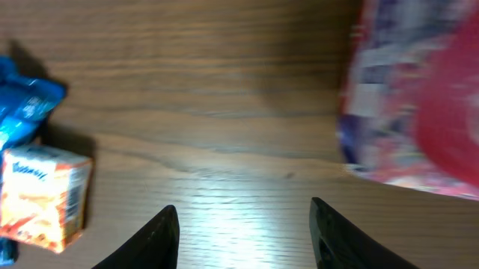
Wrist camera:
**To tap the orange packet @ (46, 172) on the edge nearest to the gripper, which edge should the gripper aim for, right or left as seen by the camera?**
right

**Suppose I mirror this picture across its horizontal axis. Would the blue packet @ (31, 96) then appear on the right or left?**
left

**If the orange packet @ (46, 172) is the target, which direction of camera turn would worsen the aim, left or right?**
right

